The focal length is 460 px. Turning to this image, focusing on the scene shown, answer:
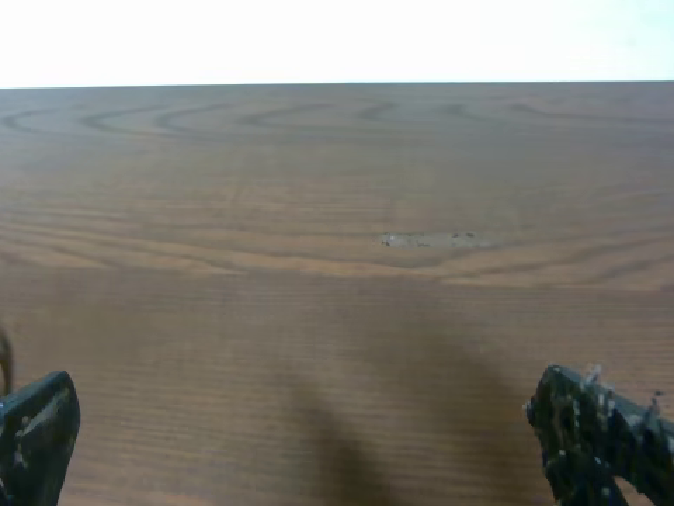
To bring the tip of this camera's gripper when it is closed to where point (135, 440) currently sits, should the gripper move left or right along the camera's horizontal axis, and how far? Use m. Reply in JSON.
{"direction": "left", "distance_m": 0.101}

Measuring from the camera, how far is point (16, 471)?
73mm

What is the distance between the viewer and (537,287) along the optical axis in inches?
12.68

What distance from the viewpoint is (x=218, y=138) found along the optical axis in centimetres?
48.7

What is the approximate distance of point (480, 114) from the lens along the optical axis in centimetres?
51.4

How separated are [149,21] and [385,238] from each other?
0.431 metres

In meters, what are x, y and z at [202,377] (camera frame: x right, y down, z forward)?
(-0.081, 0.075, 0.268)

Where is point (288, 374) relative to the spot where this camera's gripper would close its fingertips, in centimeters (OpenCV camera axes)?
(-2.1, 3.8, 17.6)

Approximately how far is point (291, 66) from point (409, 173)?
256 mm

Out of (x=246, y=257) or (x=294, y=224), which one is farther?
(x=294, y=224)

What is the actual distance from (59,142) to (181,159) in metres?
0.159

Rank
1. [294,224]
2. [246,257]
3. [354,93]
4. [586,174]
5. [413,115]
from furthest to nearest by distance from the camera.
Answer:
[354,93], [413,115], [586,174], [294,224], [246,257]

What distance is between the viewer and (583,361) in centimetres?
27.8

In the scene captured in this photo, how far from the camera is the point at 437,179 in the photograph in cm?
42.1

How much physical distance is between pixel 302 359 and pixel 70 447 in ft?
0.640

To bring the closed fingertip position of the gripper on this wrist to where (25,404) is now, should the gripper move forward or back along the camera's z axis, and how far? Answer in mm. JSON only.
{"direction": "back", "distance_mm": 20}

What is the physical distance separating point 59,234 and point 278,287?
0.204 meters

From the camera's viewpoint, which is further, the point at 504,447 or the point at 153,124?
the point at 153,124

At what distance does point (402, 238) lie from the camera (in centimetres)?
36.1

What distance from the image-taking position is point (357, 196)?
15.86 inches

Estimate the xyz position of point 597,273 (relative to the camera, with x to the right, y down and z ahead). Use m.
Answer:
(0.180, 0.014, 0.332)

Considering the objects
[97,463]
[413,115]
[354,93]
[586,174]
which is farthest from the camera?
[354,93]

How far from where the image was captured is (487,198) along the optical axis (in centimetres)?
39.9

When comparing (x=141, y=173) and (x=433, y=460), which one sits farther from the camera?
(x=141, y=173)

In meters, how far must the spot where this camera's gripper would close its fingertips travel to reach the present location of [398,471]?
0.160

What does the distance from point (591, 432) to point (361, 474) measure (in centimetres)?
17.1

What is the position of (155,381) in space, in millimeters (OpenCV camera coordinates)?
(-110, 77, 265)
